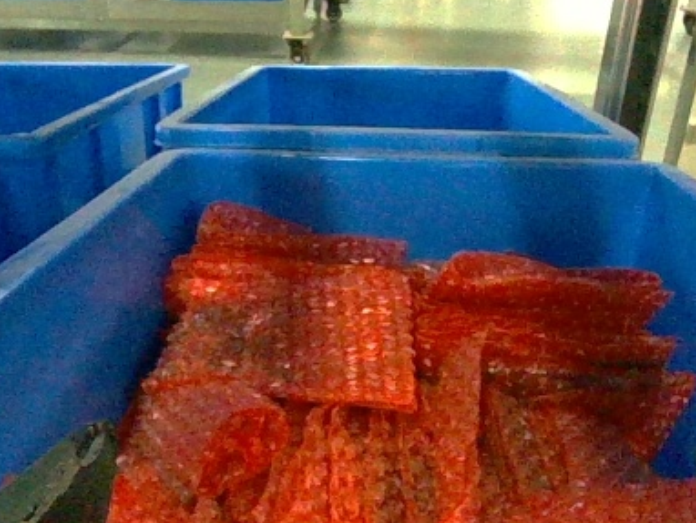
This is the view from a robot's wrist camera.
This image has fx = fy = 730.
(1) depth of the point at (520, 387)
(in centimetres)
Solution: 40.6 centimetres
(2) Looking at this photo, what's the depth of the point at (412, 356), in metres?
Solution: 0.380 metres
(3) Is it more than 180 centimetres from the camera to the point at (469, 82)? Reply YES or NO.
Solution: NO
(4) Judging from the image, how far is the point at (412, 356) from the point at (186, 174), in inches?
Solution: 8.7 inches
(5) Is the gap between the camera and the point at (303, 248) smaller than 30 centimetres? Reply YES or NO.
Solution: NO
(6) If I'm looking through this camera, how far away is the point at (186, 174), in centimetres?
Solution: 50.7 centimetres
